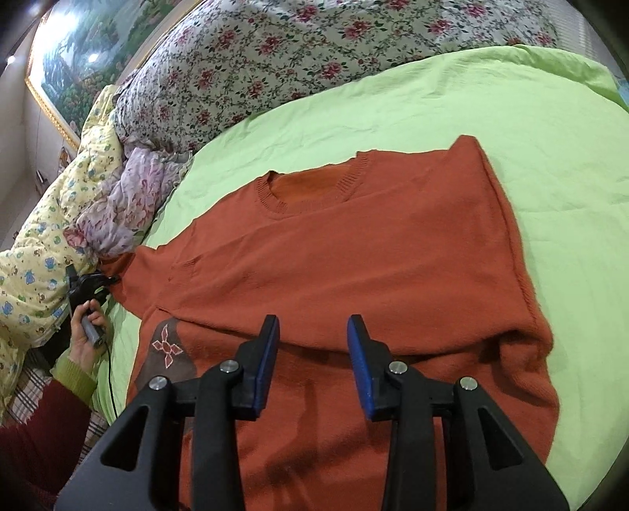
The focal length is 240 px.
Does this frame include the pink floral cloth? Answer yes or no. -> Yes.
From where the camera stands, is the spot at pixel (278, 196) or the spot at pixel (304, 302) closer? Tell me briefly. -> Should be the spot at pixel (304, 302).
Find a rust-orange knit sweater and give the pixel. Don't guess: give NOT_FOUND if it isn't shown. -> (354, 256)
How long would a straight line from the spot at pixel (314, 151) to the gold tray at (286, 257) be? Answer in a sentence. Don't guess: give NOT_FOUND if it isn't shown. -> NOT_FOUND
